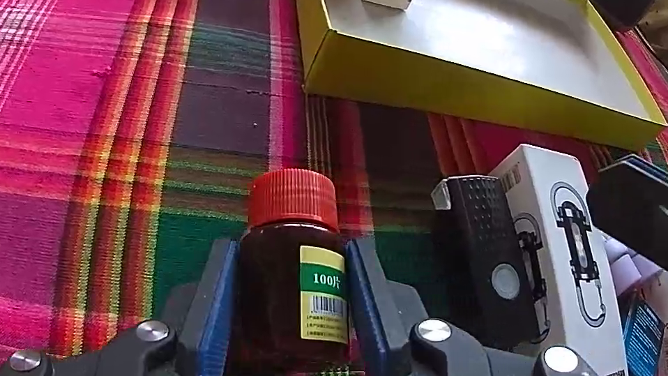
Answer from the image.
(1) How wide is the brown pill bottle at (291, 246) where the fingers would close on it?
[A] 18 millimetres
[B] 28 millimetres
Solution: [B] 28 millimetres
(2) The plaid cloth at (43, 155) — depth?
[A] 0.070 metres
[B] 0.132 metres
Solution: [B] 0.132 metres
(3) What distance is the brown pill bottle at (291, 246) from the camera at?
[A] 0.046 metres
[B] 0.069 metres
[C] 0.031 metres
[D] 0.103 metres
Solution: [D] 0.103 metres
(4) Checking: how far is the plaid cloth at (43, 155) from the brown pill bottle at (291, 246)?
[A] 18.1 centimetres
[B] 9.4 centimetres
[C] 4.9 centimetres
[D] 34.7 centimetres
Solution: [B] 9.4 centimetres
